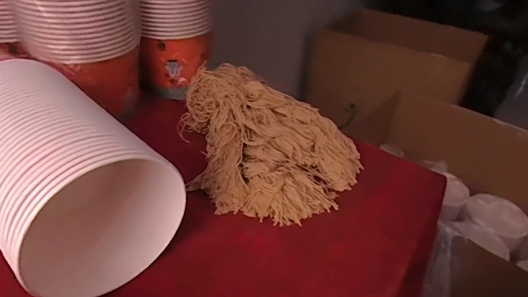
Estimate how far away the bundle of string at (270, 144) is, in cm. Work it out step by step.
Edge pixels: (182, 139), (352, 141)
Real span: about 27.0 cm
Span in pixels = sqrt((352 - 182)^2 + (141 - 139)^2) = 170 px
Focal length: about 360 px
Distance = focal length * real span / span in pixels = 360 * 27.0 / 170 = 57.2 cm
